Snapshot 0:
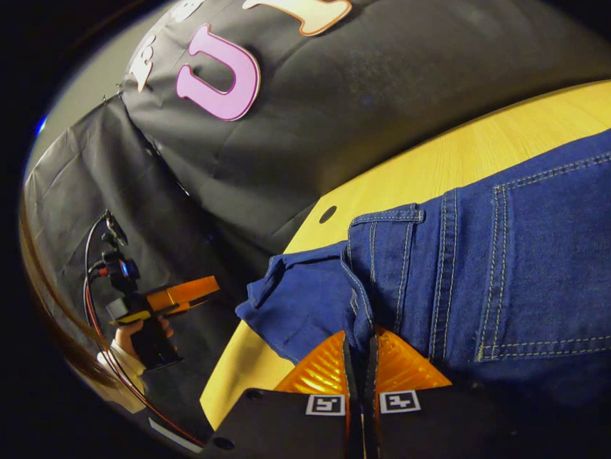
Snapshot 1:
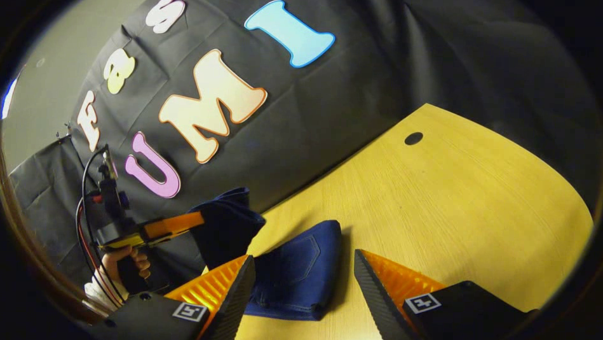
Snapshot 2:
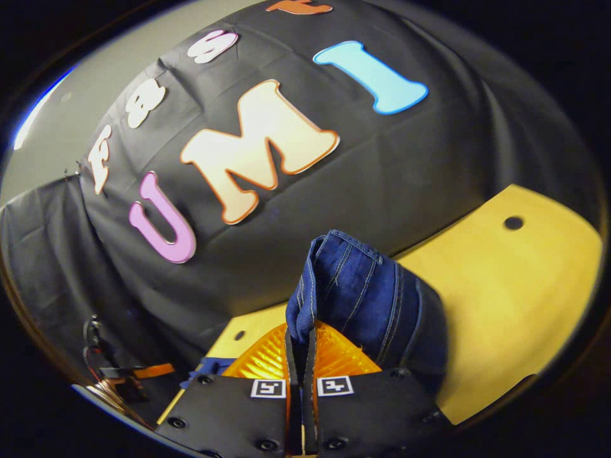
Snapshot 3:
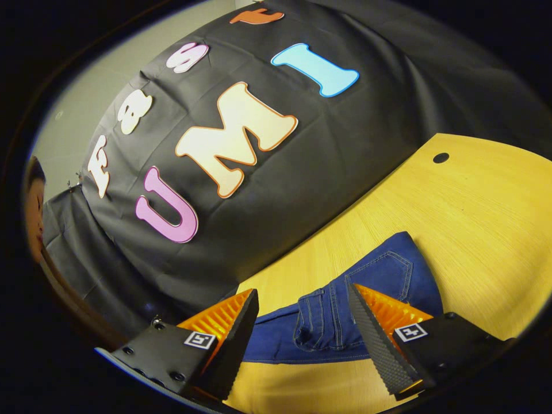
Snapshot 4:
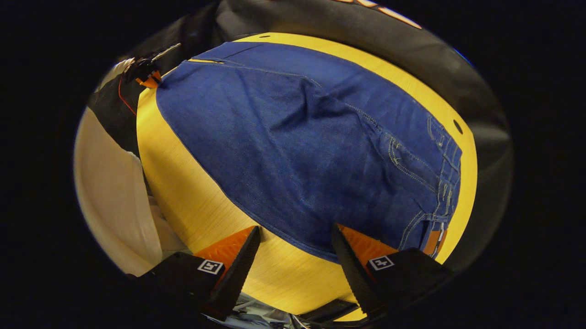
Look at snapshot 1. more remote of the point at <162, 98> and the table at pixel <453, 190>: the point at <162, 98>
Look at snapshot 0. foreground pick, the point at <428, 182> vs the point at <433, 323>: the point at <433, 323>
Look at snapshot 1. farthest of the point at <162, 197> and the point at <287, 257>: the point at <162, 197>
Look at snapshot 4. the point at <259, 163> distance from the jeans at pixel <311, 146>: 6 centimeters
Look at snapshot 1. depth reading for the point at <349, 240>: 39 centimeters
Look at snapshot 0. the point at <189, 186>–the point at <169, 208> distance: 11 centimeters
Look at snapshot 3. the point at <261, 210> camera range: 61 centimeters
